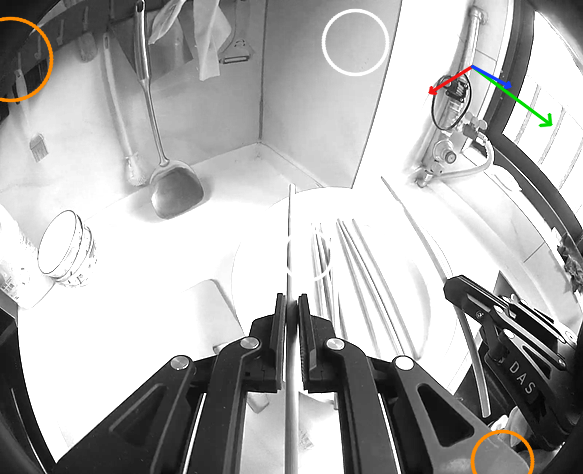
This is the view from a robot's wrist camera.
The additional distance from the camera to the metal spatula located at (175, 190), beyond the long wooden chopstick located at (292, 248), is 18.0 centimeters.
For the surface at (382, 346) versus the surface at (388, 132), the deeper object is the surface at (388, 132).
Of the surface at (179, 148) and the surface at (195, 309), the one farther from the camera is the surface at (179, 148).
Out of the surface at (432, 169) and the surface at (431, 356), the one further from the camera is the surface at (432, 169).
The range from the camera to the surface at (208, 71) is 23.7 centimeters.
